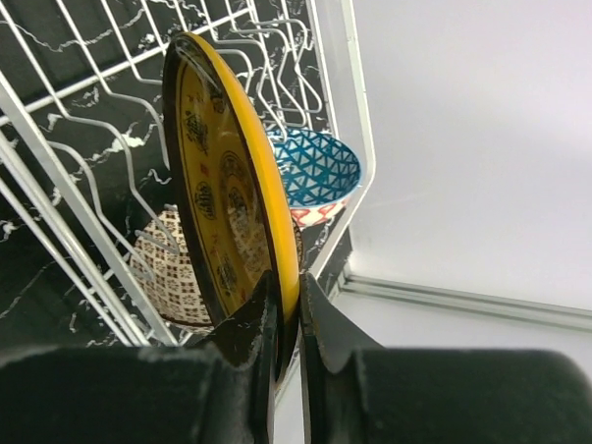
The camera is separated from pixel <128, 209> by 28.9 cm.
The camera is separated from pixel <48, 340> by 24.3 cm.
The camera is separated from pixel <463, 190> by 56.7 cm.
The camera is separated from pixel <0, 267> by 21.7 cm.
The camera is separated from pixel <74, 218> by 25.3 cm.
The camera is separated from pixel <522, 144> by 49.4 cm.
